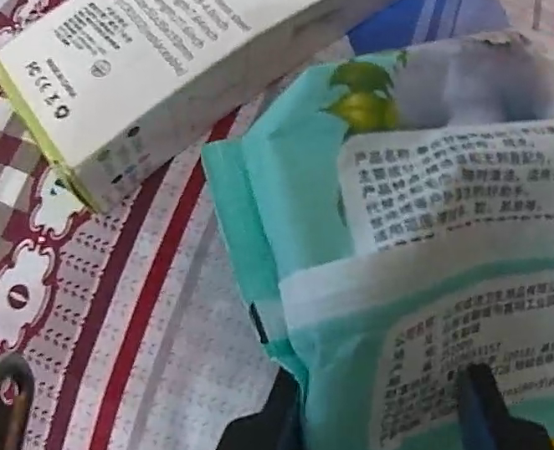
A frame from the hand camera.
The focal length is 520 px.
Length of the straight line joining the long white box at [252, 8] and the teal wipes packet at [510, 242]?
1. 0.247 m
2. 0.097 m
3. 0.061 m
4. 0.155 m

2.

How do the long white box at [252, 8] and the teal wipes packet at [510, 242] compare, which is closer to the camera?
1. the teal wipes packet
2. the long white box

1.

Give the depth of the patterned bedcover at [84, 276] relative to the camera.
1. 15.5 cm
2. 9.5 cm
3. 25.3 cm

1.

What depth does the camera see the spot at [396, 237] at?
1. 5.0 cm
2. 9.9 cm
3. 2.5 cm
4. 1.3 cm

2.

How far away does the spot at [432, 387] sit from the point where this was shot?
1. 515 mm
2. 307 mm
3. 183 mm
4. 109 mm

4.

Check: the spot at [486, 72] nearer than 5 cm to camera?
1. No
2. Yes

1.

